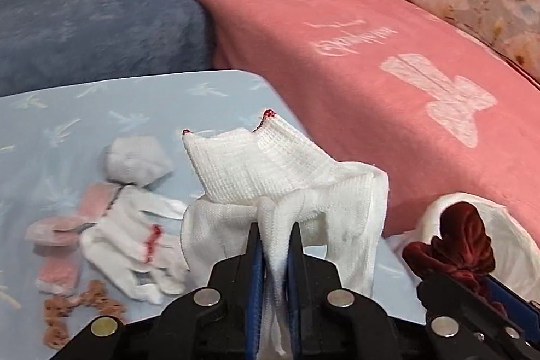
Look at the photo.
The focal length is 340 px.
Which way should I slide the picture under the crop box to centre the balled white sock @ (137, 161), left or right?
right

Suppose the white knit glove is pushed on its left side, camera view. Does it slide toward the balled white sock @ (137, 161)?
no

Pulled directly away from the camera, would the balled white sock @ (137, 161) lead the way ahead of the white knit glove?
yes

A robot reported the balled white sock @ (137, 161) as the more distant object compared with the white knit glove. Was that report accurate?
yes

